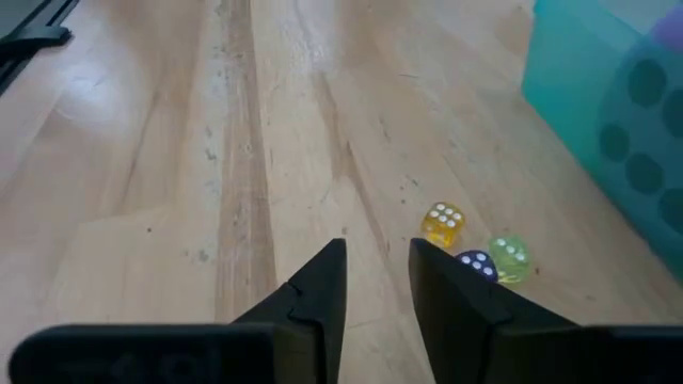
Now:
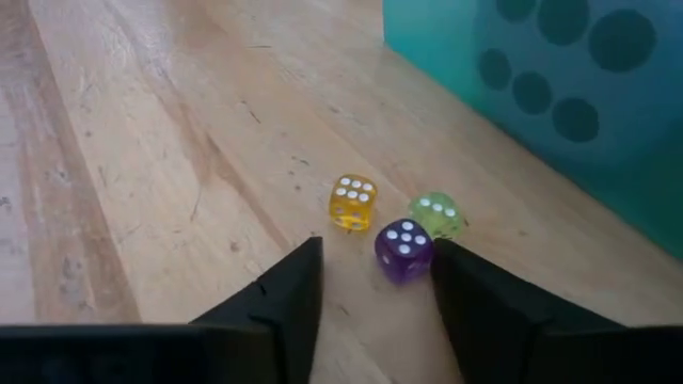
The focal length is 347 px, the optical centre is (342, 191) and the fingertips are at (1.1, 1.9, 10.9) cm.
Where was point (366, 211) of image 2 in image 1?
[450, 235]
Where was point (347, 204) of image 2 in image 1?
[436, 224]
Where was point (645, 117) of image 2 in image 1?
out of view
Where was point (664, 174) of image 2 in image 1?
out of view
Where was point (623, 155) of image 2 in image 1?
out of view
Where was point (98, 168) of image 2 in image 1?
[270, 149]
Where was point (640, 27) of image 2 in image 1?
out of view
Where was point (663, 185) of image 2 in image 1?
out of view
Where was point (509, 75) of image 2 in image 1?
[627, 151]
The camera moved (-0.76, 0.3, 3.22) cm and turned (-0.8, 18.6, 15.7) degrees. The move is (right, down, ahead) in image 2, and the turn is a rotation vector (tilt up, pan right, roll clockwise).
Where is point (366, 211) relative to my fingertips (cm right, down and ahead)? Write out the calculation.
Match in image 1: (450, 235)
Lens distortion: small
Corrected for the turn = (450, 235) rotated by (0.8, -18.6, -15.7) degrees = (342, 214)
Parallax in x = 342 - 366 = -24 px
Pixels from centre = 342 - 342 = 0 px
Depth = (focal length · move right - pixels from centre · move ahead) / parallax = (347 · (-0.76) - 0 · 3.22) / (-24) = (-263.72 - 0) / (-24) = -263.72 / (-24) = 11.0 cm
Right of the camera = (x - centre x) · depth / focal length = (366 - 342) · 11.0 / 347 = 0.8 cm
Down from the camera = (y - centre y) · depth / focal length = (211 - 191) · 11.0 / 347 = 0.6 cm
Offset = (right, down, depth) - fingertips = (0.8, 0.6, 11.0) - (1.1, 1.9, 10.9) = (-0.3, -1.3, 0.1) cm
Is that point where the fingertips would close? maybe
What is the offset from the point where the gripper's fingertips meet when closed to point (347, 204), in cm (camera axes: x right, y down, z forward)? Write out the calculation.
Match in image 1: (436, 224)
Lens distortion: small
Corrected for the turn = (436, 224) rotated by (0.8, -18.6, -15.7) degrees = (327, 207)
Parallax in x = 327 - 347 = -20 px
Pixels from centre = 327 - 342 = -15 px
Depth = (focal length · move right - pixels from centre · move ahead) / parallax = (347 · (-0.76) - (-15) · 3.22) / (-20) = (-263.72 - (-48.3)) / (-20) = -215.42 / (-20) = 10.8 cm
Right of the camera = (x - centre x) · depth / focal length = (347 - 342) · 10.8 / 347 = 0.2 cm
Down from the camera = (y - centre y) · depth / focal length = (204 - 191) · 10.8 / 347 = 0.4 cm
Offset = (right, down, depth) - fingertips = (0.2, 0.4, 10.8) - (1.1, 1.9, 10.9) = (-0.9, -1.5, -0.1) cm
Is that point where the fingertips would close? maybe
